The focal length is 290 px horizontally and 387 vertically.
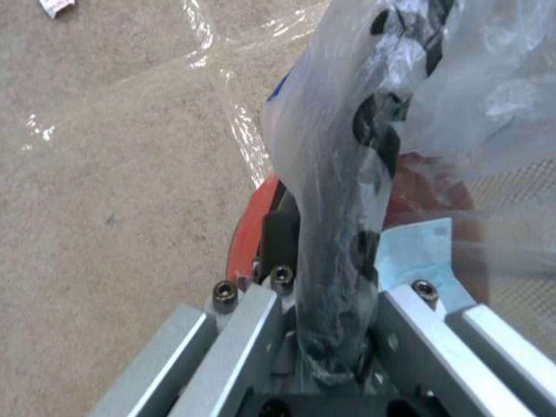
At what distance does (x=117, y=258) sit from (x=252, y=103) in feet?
0.94

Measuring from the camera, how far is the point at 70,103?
41.5cm

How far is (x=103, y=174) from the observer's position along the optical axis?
410 mm

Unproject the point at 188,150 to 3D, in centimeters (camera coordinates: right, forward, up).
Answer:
(-14.2, 45.4, 7.0)

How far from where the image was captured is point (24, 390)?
34.1cm

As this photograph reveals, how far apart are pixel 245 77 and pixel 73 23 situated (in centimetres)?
27.5

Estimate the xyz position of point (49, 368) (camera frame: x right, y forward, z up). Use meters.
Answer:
(-0.284, 0.351, -0.150)

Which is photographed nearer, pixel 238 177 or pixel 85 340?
pixel 85 340

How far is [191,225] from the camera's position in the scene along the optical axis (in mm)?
433

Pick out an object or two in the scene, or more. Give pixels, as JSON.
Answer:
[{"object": "crinkly plastic bag", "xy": [342, 143]}]

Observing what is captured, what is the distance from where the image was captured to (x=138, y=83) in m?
0.45

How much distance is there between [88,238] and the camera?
38.9 centimetres

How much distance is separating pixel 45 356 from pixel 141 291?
12.0 centimetres

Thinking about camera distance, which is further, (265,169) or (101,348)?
(265,169)

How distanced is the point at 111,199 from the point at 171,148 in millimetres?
103

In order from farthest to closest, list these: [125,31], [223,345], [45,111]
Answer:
1. [125,31]
2. [45,111]
3. [223,345]

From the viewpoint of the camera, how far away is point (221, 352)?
71 mm

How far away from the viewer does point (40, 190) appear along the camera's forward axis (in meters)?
0.38
